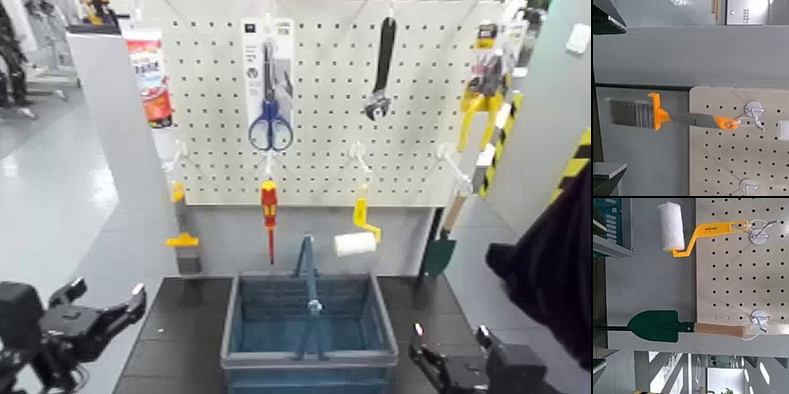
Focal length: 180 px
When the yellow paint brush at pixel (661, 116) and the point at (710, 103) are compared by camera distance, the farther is the point at (710, 103).
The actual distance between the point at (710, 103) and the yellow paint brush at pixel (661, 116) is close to 11.1 cm.
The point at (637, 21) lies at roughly 124.8 cm from the camera.
